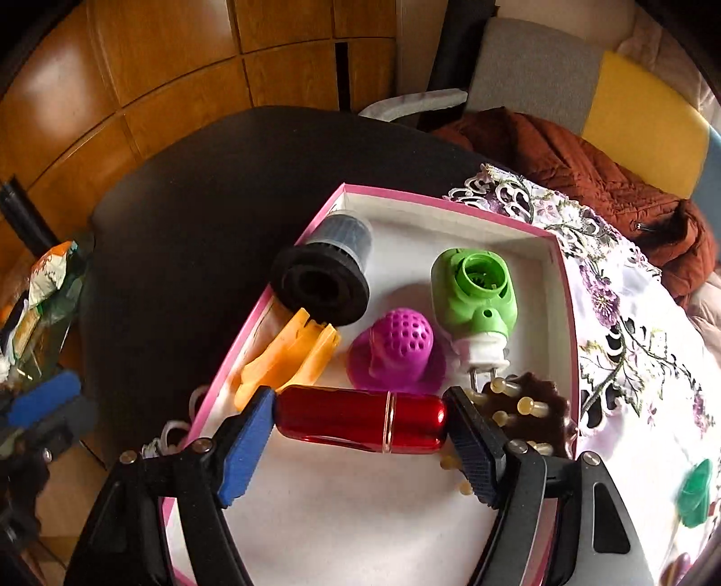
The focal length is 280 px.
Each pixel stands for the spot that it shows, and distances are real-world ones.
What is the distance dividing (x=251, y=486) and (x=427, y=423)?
10.5cm

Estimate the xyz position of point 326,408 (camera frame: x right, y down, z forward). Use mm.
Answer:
(-13, 36, 104)

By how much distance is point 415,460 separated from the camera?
0.130 metres

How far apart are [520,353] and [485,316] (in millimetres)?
47

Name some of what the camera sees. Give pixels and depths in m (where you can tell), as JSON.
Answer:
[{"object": "embroidered white cloth", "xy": [631, 343]}, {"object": "brown hairbrush", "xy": [527, 406], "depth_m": 0.090}, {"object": "black filter", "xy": [322, 284], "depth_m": 0.158}, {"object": "pink-rimmed white box", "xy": [566, 289], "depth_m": 0.153}, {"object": "purple perforated cap", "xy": [399, 354], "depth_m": 0.123}, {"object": "orange clip", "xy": [289, 361], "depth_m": 0.145}]

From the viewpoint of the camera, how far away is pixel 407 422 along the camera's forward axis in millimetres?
95

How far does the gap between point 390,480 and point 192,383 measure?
140mm

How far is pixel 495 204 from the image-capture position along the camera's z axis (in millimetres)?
242

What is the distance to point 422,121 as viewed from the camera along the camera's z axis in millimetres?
778

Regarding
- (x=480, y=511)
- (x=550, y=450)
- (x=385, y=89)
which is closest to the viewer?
(x=550, y=450)

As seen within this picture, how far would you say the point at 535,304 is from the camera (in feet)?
0.580

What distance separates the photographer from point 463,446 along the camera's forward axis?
0.087m

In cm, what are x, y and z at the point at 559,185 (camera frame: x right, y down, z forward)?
(35.7, -23.3, 35.8)

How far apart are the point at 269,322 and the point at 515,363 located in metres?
0.156

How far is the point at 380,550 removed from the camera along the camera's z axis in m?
0.104

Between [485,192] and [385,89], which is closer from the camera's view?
[485,192]

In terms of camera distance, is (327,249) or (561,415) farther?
(327,249)

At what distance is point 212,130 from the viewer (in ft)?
1.520
